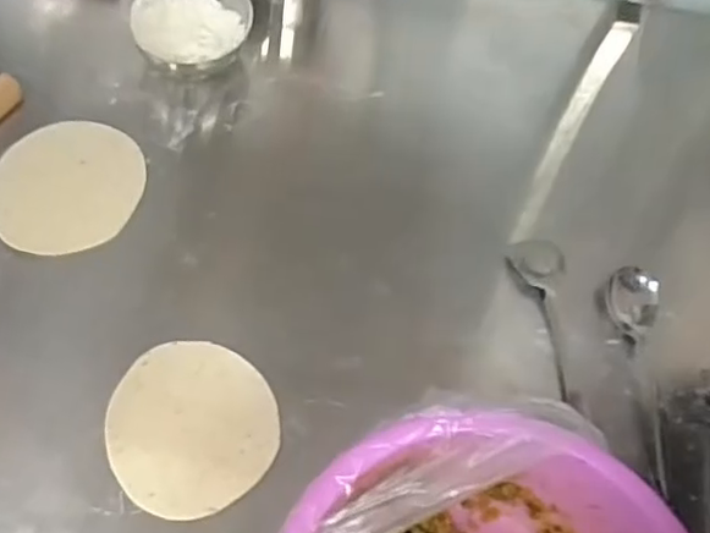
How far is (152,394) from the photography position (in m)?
0.593

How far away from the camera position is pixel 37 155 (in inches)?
26.80

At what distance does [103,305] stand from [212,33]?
27.6 cm

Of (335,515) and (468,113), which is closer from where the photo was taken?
(335,515)

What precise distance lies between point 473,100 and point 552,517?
1.726ft

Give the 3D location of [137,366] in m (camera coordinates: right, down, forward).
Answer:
(-0.174, 0.079, 0.597)

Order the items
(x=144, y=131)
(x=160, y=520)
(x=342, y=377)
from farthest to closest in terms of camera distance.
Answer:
(x=144, y=131)
(x=342, y=377)
(x=160, y=520)

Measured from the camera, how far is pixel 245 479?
1.893 ft

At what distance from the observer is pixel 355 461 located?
19.29 inches

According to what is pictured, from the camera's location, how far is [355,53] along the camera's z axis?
3.015 ft

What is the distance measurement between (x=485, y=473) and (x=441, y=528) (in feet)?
0.252

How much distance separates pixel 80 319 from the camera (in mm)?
617

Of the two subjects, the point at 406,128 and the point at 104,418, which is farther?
the point at 406,128

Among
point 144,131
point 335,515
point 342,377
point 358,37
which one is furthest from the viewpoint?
point 358,37

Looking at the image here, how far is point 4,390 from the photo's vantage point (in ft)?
1.926

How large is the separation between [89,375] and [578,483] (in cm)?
37.2

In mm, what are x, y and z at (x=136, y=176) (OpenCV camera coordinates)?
(-196, -80, 679)

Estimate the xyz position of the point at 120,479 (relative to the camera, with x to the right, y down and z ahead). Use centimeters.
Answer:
(-17.7, 16.1, 55.9)

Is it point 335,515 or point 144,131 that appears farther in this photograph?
point 144,131

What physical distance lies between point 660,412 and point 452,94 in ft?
1.502

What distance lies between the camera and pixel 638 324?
67.4 cm

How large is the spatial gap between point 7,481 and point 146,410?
0.389ft

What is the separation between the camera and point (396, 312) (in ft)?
2.168
